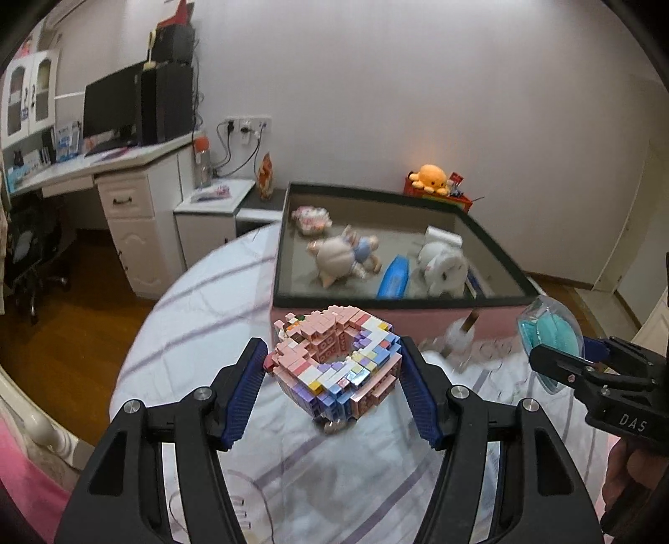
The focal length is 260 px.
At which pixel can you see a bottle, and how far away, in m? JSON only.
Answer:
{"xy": [460, 339], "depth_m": 0.174}

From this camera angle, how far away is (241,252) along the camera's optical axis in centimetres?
30.0

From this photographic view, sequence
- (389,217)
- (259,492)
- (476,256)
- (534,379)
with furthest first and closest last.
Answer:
(389,217), (476,256), (534,379), (259,492)

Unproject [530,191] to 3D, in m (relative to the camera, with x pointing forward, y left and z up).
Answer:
(1.256, -1.355, 0.559)

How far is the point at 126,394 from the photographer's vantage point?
0.454 feet

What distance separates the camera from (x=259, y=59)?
2.868 feet

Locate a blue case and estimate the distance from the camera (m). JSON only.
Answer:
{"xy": [393, 278], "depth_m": 0.261}

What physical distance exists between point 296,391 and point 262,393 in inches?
3.77

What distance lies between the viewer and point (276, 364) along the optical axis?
0.10m

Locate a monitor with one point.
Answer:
(113, 105)

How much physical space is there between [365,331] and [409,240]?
0.950 ft

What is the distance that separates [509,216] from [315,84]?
4.728 feet

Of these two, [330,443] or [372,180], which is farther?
[372,180]

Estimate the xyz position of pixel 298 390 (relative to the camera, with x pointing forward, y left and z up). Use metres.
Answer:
(0.090, 0.011, -0.043)

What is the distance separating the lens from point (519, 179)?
1.22 meters

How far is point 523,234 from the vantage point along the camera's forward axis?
145.8 cm

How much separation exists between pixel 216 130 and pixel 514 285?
1.38 metres

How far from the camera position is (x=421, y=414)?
0.07 meters

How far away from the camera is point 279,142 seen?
115.8 centimetres

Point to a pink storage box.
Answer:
[376, 310]

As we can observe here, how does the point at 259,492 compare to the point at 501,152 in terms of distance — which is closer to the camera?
the point at 259,492
